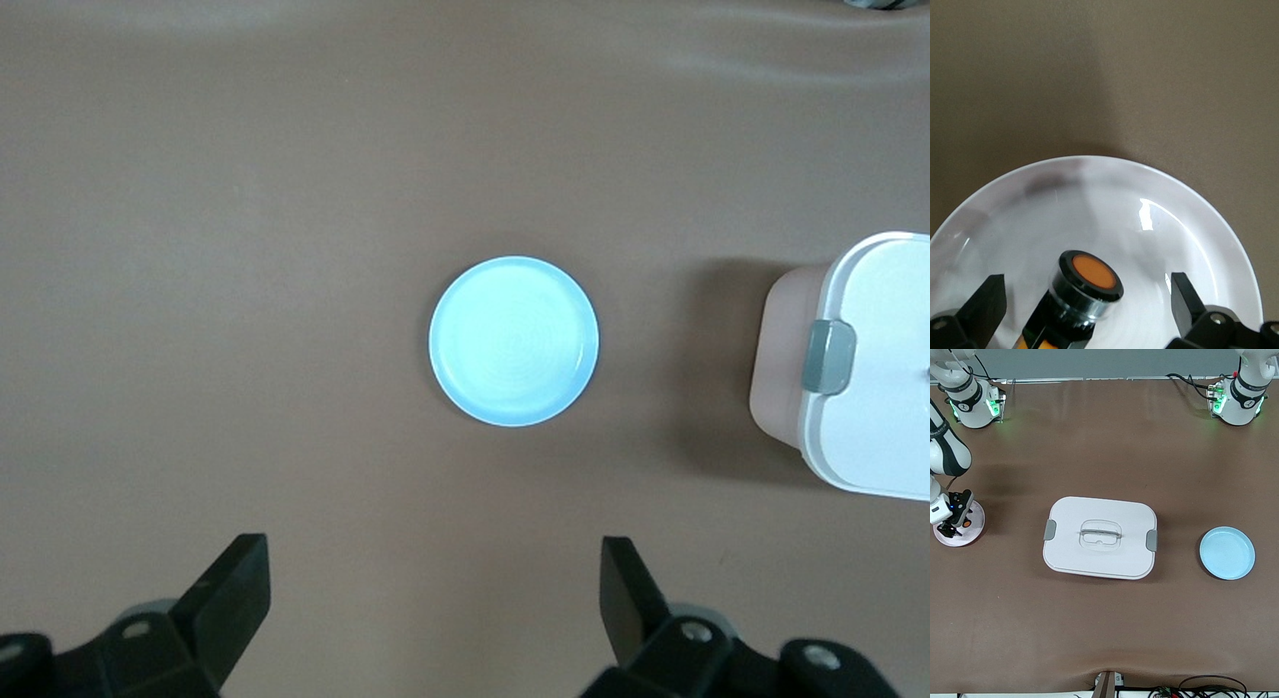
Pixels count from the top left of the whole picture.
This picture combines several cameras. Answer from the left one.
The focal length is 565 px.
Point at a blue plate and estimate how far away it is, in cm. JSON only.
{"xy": [511, 342], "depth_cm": 62.8}
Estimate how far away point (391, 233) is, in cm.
61.6
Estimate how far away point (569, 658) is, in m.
0.671
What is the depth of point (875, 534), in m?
0.681
